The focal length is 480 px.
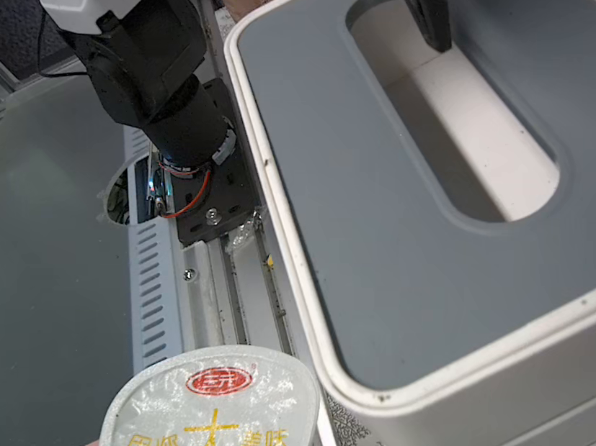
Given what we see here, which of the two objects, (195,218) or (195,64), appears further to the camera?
(195,218)

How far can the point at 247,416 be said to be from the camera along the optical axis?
0.21 meters

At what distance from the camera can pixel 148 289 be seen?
417 mm

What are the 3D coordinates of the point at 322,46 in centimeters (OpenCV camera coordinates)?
(1.1, -6.1, 18.7)

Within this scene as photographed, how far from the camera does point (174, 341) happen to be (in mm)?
375

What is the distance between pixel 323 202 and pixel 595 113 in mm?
79

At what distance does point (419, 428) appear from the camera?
10.7cm

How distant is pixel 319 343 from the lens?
113 mm

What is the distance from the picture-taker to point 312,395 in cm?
20.2

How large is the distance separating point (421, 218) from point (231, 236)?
0.990 feet

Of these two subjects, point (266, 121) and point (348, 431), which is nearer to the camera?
point (266, 121)

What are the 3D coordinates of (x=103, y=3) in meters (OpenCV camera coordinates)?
(-0.119, -0.129, 0.345)

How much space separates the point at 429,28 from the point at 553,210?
6.8 centimetres

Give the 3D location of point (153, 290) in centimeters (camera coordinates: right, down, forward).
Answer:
(-11.2, 5.3, 41.5)

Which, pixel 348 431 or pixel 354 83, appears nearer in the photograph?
pixel 354 83

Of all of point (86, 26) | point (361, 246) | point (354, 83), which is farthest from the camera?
point (86, 26)

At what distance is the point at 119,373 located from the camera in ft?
1.24

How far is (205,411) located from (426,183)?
141 mm

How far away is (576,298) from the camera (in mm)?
96

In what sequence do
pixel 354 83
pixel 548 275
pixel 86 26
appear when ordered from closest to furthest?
1. pixel 548 275
2. pixel 354 83
3. pixel 86 26

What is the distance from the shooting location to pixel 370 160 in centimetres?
14.5

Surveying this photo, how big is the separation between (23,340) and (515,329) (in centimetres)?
44.3

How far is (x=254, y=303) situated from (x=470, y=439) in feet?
0.84
